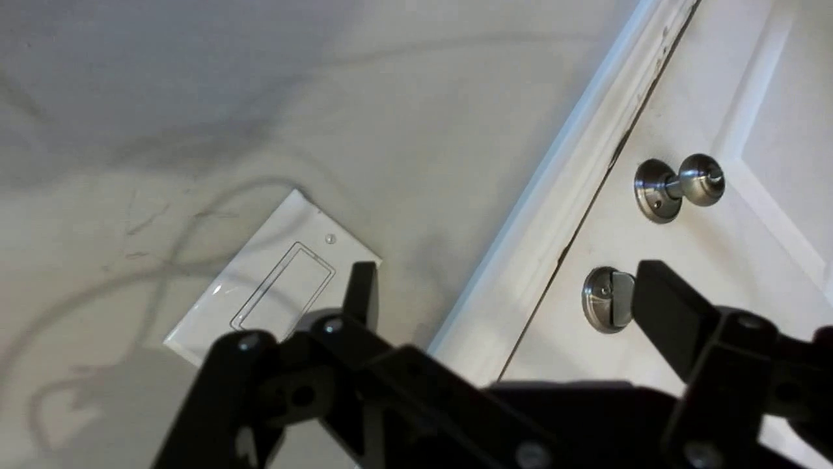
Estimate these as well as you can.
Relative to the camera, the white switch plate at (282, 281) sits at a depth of 12 inches.
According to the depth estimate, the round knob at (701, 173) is 19 inches from the camera.
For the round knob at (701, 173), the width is 2 inches.
